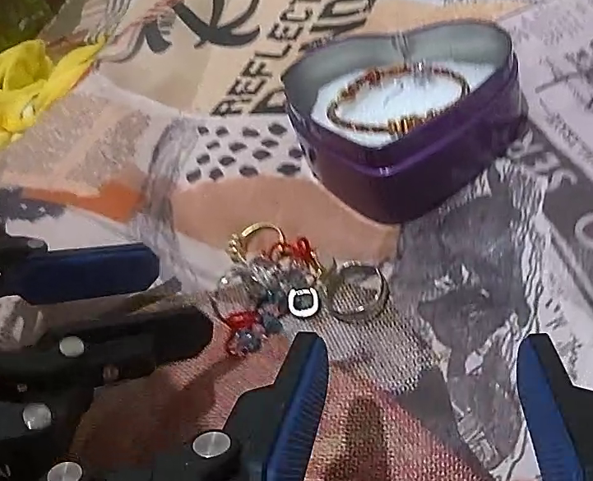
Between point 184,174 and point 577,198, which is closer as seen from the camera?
point 577,198

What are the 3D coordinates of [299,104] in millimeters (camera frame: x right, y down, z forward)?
(0, -59, 216)

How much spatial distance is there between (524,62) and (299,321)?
6.50 inches

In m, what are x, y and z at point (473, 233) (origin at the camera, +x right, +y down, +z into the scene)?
(0.060, -0.002, 0.166)

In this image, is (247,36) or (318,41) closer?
(318,41)

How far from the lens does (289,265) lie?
0.634 feet

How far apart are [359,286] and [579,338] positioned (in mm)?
77

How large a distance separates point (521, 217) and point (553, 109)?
0.229ft

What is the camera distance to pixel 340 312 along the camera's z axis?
0.173m

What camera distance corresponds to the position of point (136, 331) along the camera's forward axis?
144 millimetres

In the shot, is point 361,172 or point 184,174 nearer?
point 361,172

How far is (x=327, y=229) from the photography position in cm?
19.6

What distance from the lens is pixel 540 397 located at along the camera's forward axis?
92 millimetres

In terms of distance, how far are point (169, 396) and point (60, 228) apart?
3.90 inches

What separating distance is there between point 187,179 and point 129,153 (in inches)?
1.47

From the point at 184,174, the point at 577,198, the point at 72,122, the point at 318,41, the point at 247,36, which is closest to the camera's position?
the point at 577,198

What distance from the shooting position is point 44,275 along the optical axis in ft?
0.524

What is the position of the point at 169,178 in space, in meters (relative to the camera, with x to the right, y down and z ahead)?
(-0.065, -0.030, 0.250)

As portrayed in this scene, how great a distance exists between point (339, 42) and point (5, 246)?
17.3 cm

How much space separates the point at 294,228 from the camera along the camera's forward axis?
0.669 feet

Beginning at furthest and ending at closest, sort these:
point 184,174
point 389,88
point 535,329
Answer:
point 184,174 → point 389,88 → point 535,329

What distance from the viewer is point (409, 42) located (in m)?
0.221

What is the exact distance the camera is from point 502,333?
5.59 inches
